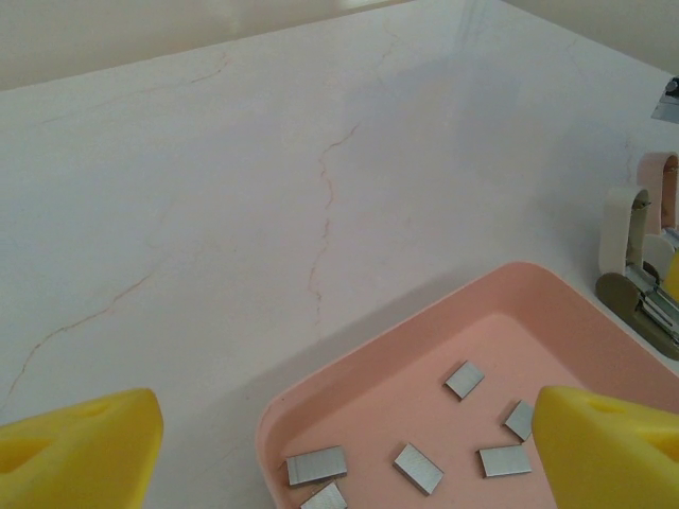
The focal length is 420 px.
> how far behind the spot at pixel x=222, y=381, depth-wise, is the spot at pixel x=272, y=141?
Roughly 5.6in.
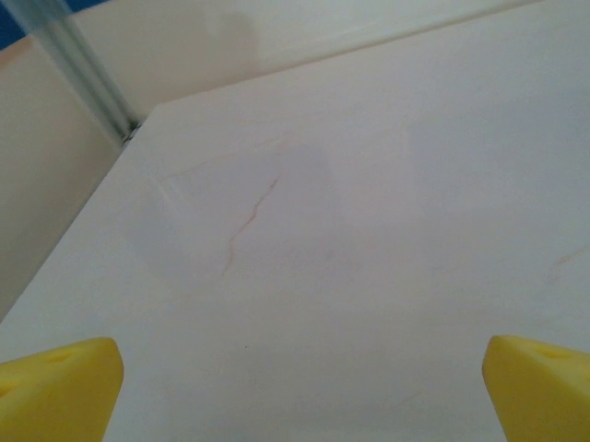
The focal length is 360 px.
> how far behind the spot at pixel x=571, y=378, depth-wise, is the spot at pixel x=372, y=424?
Roughly 3.3in.
